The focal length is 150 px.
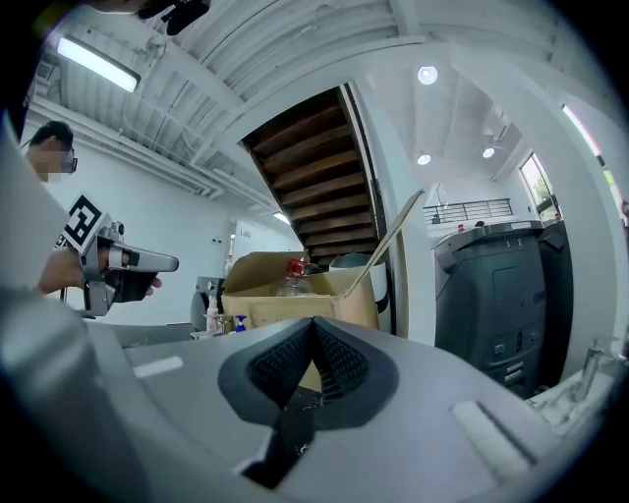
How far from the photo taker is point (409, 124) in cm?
305.6

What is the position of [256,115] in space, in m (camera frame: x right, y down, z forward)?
(-0.573, -1.258, 1.084)

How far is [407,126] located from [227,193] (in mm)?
4986

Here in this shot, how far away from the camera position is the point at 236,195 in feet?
8.386

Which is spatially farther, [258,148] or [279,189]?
[279,189]

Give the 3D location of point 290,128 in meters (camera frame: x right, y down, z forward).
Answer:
(-0.268, -1.243, 1.299)

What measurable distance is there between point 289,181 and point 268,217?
6.364ft

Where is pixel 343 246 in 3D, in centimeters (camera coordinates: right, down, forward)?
(44.6, -1.7, 239.5)

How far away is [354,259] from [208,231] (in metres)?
2.492

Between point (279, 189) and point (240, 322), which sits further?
point (279, 189)

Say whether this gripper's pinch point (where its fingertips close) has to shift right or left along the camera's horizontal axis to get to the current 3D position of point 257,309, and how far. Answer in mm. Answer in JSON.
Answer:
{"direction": "left", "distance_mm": 167}

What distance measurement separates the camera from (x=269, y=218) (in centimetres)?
354.7

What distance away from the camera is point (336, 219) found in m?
2.091

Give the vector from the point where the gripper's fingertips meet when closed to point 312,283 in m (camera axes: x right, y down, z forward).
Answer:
(-0.019, 0.178, 0.821)

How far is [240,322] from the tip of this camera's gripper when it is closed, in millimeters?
392

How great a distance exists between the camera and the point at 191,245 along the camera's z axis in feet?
6.631

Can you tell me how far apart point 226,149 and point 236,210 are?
1.523 metres

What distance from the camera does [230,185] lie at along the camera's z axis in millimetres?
2039

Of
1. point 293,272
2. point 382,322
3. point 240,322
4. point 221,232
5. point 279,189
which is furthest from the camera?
point 221,232

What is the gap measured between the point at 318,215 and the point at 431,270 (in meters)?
1.767

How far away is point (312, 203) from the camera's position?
2.045m

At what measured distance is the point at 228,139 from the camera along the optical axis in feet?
4.248

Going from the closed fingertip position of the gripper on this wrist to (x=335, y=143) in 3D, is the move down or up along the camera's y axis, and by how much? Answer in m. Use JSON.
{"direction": "up", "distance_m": 1.136}

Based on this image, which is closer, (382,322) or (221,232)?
(382,322)

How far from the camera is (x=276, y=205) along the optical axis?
2.854 metres

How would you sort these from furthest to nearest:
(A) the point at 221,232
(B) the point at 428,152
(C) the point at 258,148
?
1. (B) the point at 428,152
2. (A) the point at 221,232
3. (C) the point at 258,148

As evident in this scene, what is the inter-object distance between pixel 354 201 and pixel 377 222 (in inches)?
17.61
